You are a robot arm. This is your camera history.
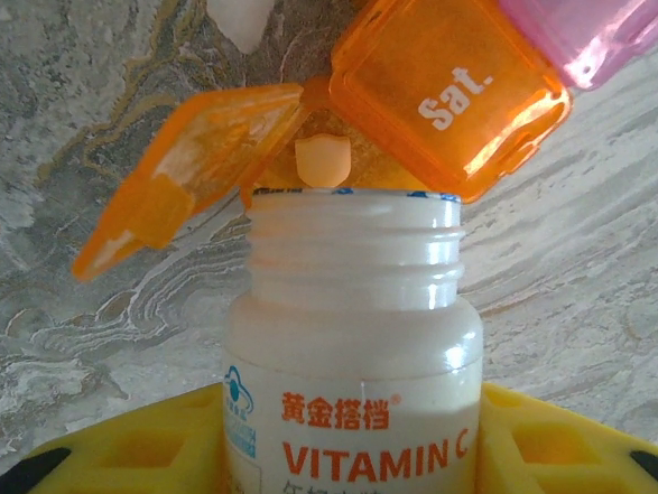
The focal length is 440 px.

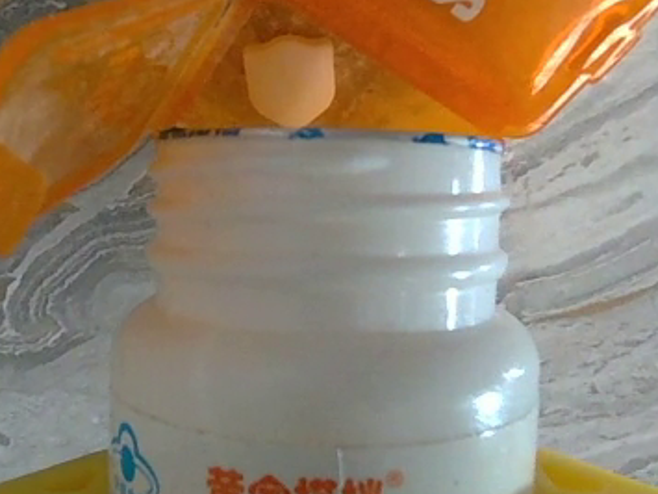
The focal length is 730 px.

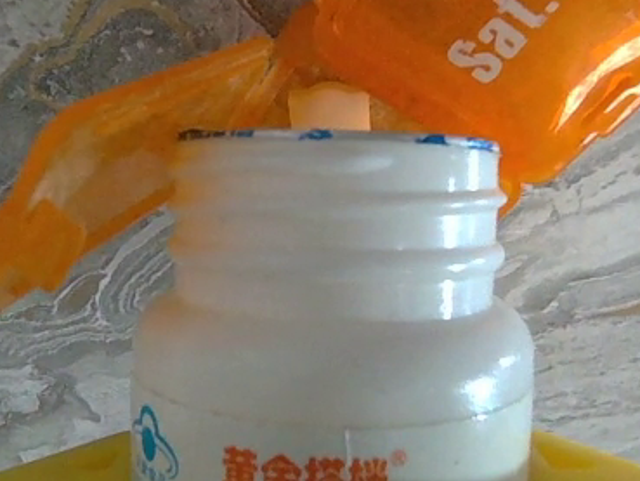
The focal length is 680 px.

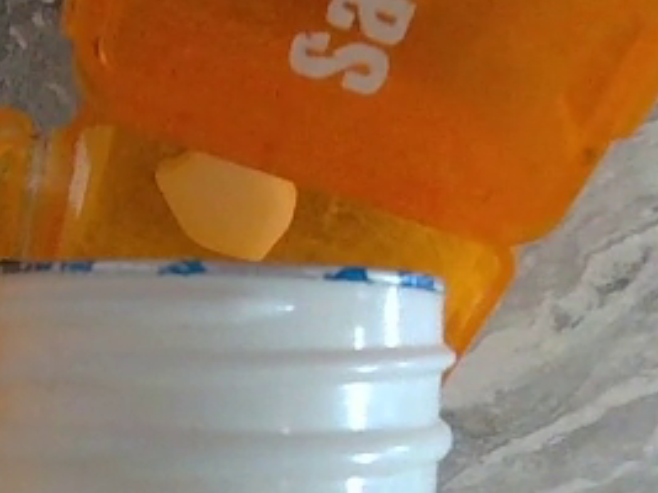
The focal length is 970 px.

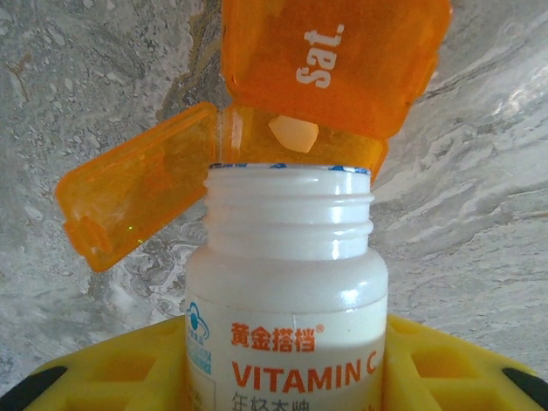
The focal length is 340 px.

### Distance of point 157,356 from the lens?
It's 68 mm away.

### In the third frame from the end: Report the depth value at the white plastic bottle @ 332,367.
61 mm.

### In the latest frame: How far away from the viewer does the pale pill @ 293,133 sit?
The pale pill @ 293,133 sits about 76 mm away.

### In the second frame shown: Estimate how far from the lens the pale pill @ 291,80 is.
Roughly 89 mm from the viewpoint.

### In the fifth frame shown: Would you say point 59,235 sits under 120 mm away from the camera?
no

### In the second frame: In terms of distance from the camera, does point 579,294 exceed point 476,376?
yes

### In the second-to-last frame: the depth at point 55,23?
About 96 mm.

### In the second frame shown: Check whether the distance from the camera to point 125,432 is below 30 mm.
no

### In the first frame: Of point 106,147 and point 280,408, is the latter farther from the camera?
no

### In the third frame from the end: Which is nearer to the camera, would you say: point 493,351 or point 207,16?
Point 493,351 is closer.

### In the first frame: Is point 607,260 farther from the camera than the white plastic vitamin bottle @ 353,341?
yes

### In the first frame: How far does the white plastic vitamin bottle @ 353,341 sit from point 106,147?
Around 77 mm.

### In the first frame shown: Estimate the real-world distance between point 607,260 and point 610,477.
It's about 87 mm.

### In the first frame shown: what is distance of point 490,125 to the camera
Point 490,125 sits about 78 mm away.

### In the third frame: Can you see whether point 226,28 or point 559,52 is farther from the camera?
Point 226,28, it's more distant.

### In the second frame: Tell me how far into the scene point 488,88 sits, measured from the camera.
84 mm or so.

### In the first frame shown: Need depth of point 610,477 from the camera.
I'd estimate 61 mm.

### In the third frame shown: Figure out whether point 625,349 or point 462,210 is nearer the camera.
Closer: point 462,210

